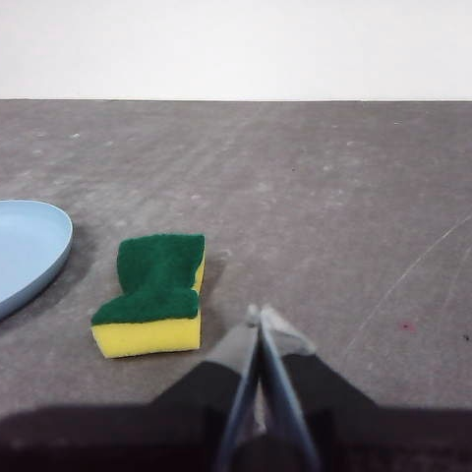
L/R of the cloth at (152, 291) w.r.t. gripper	left
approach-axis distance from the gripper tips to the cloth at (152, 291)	5.8 inches
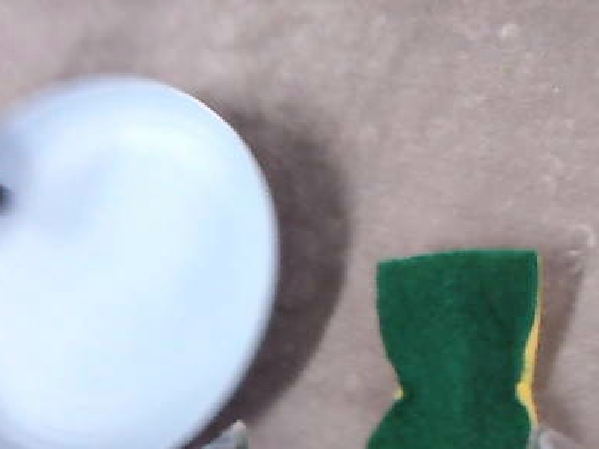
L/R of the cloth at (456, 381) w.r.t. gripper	right
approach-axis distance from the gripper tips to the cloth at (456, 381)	4.6 inches
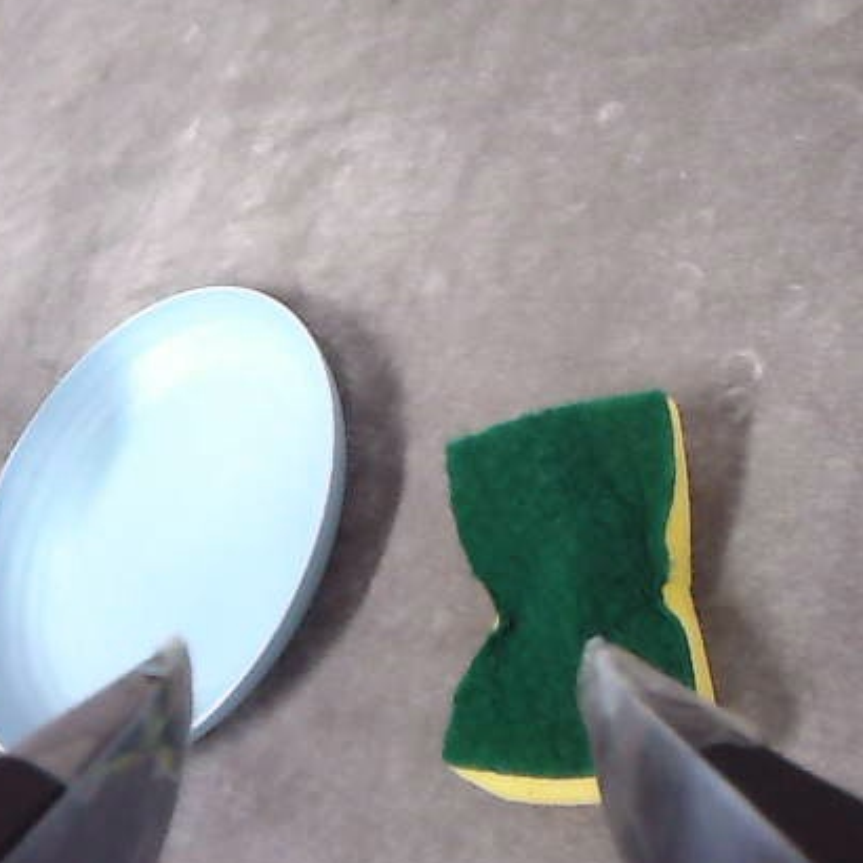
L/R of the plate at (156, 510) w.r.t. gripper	left
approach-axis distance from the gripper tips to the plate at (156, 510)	10.1 inches
